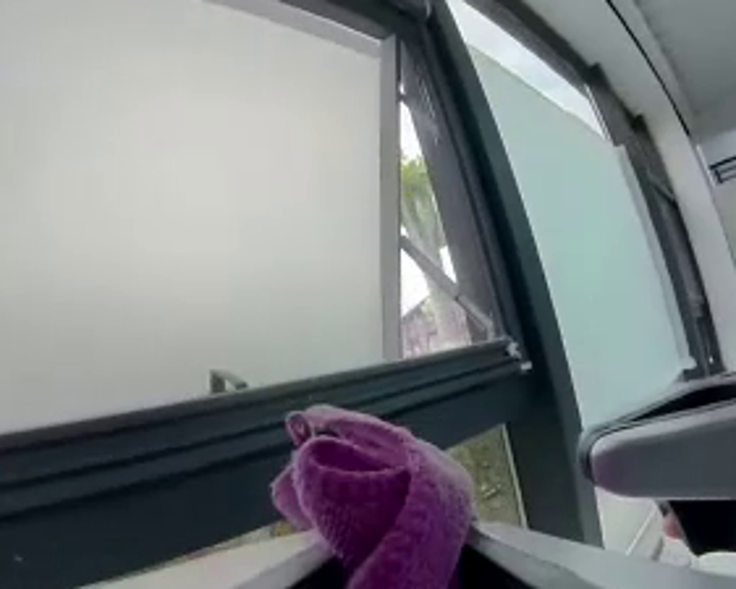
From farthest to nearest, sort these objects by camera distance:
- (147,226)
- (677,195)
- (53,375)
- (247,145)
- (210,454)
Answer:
(677,195), (247,145), (147,226), (53,375), (210,454)

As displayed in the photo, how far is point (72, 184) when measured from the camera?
44.9 centimetres

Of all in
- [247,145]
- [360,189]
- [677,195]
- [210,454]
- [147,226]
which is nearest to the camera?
[210,454]

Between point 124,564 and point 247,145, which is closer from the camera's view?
point 124,564

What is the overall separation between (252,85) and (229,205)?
0.233 m

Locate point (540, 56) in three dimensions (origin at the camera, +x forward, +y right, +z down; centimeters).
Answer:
(164.0, 79.0, -114.8)

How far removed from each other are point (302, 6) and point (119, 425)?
0.735 m

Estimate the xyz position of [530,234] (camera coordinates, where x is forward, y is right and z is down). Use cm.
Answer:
(67.1, 28.8, -11.2)

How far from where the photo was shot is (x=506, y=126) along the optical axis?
3.272ft

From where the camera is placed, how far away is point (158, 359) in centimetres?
47.9

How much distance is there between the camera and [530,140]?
1068mm

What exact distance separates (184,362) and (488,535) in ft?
1.624

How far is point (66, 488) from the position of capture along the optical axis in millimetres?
248

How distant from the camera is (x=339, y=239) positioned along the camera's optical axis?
2.194ft

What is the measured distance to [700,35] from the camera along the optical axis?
1820 millimetres

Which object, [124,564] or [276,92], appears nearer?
[124,564]

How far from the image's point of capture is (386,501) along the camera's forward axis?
82 mm

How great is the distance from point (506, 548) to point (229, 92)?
2.326ft

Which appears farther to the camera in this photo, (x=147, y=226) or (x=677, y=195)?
(x=677, y=195)

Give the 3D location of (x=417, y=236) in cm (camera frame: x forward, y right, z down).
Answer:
(70.4, 8.8, -10.4)

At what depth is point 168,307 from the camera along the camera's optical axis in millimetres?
500

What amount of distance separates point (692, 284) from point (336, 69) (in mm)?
2737

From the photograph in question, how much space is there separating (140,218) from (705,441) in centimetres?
59.9
